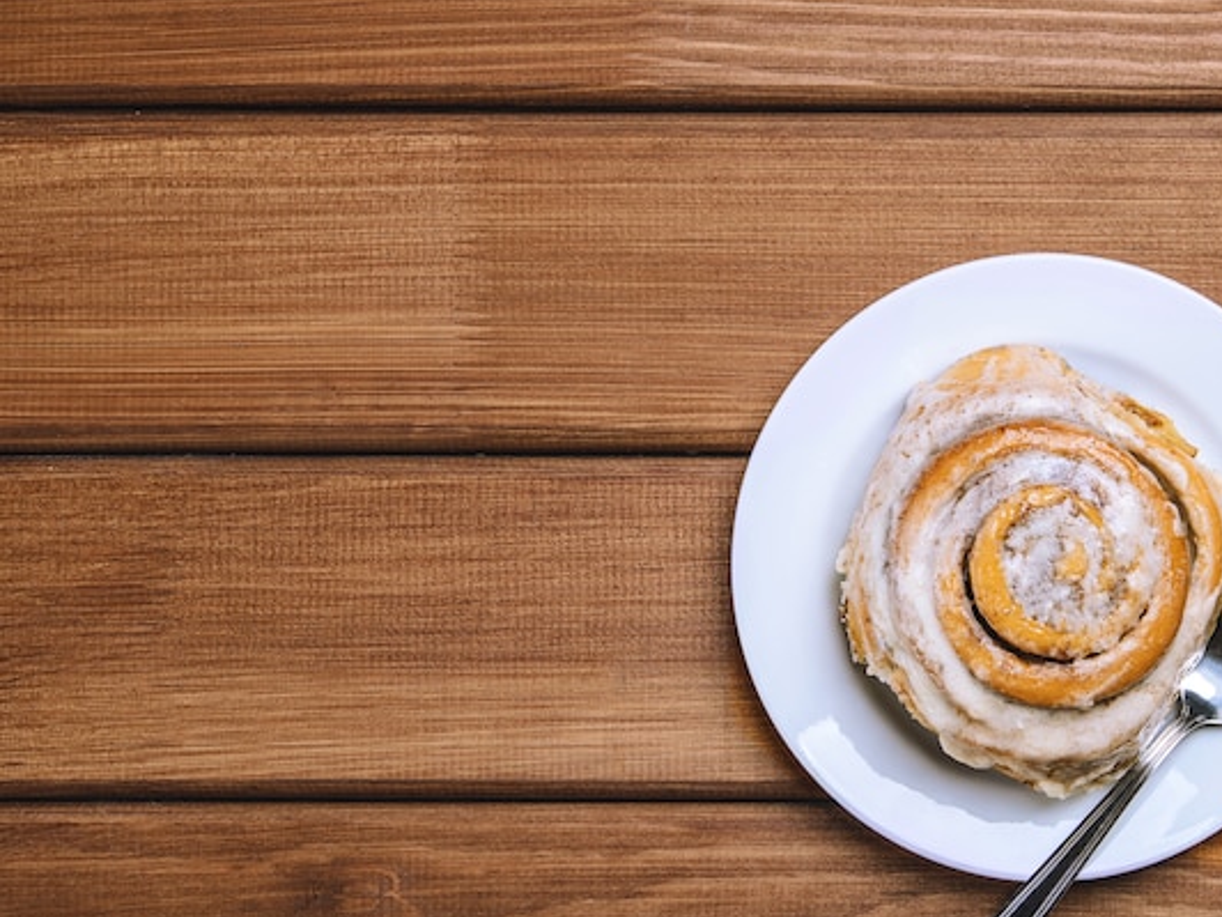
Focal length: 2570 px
<question>In this picture, how far from the camera is the metal spoon? Use a full sentence.</question>
<answer>The camera is separated from the metal spoon by 28 inches.</answer>
<question>In this picture, how far from the camera is the white plate? Use a full sentence.</question>
<answer>The camera is separated from the white plate by 29 inches.</answer>
<question>In this picture, how far from the camera is the baked pastry? Use a full sentence.</question>
<answer>The camera is separated from the baked pastry by 27 inches.</answer>
